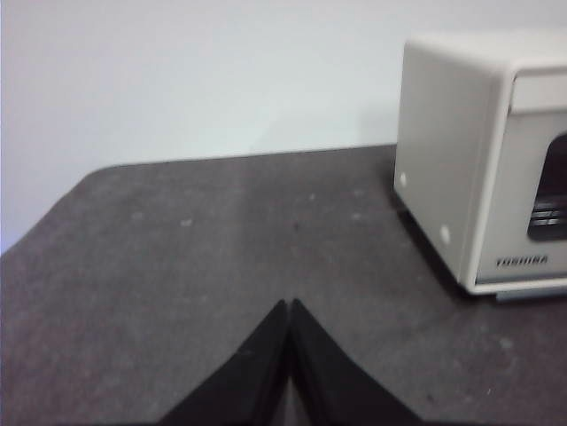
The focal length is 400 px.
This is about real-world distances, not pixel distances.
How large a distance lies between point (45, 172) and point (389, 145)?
2.061 ft

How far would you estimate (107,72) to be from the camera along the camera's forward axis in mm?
663

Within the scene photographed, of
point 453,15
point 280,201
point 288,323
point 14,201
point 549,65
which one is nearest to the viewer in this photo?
point 288,323

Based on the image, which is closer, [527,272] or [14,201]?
[527,272]

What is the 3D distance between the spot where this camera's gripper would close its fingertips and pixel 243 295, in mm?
270

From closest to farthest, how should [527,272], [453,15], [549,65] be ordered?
1. [549,65]
2. [527,272]
3. [453,15]

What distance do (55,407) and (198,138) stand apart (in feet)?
1.692

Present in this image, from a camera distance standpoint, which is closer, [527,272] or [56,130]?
[527,272]

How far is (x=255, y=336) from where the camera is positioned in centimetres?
9.7

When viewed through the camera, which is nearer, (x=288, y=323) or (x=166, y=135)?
(x=288, y=323)

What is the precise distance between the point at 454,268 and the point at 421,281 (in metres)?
0.050

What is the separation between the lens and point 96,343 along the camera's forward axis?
1.123ft

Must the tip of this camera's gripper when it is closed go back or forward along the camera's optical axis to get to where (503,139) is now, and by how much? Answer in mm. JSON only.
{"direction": "forward", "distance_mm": 142}

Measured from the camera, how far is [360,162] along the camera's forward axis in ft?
2.213

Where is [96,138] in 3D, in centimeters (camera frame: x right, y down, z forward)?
(-34.2, -13.1, 71.2)

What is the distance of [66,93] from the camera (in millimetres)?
674

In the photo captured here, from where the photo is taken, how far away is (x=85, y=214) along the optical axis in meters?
0.566

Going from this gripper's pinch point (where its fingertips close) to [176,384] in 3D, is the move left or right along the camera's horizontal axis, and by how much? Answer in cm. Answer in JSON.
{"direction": "left", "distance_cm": 8.5}

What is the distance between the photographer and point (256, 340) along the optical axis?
0.095m

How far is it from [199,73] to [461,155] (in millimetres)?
498

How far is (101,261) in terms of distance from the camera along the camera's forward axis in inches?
17.88

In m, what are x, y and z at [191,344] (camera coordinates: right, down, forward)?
(-0.081, 0.108, 0.333)

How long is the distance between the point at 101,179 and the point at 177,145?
0.140 meters

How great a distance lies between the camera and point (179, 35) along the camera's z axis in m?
0.645

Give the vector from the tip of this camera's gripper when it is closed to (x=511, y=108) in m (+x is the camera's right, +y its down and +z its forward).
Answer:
(0.138, -0.095, 0.131)

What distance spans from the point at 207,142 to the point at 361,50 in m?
0.310

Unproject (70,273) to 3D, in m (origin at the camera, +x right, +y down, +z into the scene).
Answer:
(-0.237, 0.065, 0.436)
